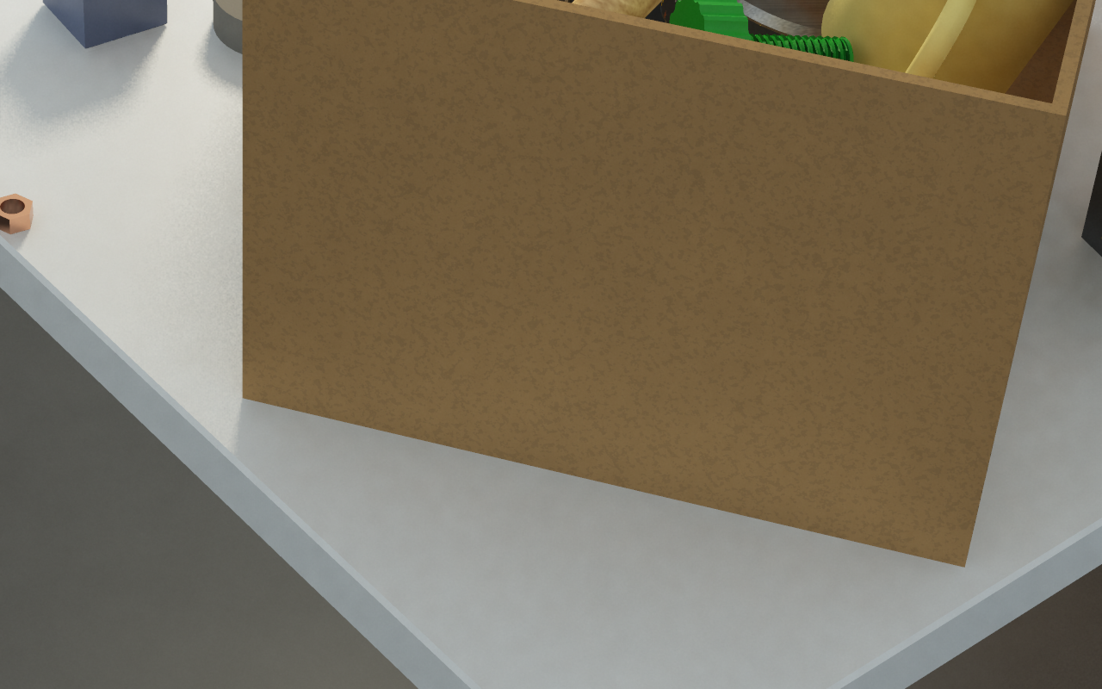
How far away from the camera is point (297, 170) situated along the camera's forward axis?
112.8cm

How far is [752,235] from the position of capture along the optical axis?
1090 millimetres

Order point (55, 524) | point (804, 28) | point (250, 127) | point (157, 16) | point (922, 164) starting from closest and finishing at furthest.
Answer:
point (922, 164) < point (250, 127) < point (804, 28) < point (157, 16) < point (55, 524)

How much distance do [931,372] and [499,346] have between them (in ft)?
0.558

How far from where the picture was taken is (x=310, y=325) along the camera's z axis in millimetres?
1176

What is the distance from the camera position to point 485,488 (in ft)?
3.872

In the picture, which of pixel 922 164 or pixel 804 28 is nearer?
pixel 922 164

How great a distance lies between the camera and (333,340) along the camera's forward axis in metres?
1.178

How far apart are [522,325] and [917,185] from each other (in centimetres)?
17.5

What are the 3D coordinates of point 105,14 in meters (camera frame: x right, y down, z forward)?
(-0.208, -0.154, 1.381)

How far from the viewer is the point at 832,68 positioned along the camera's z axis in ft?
3.395

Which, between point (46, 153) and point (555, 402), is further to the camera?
point (46, 153)

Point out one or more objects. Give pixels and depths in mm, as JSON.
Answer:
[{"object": "nut", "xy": [15, 214], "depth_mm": 1278}]

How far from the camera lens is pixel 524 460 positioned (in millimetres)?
1191

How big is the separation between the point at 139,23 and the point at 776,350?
422mm

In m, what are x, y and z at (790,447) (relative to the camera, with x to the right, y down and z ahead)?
(0.093, 0.040, 1.150)

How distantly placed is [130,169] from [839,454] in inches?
14.47

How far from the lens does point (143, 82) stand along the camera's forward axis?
4.499 ft
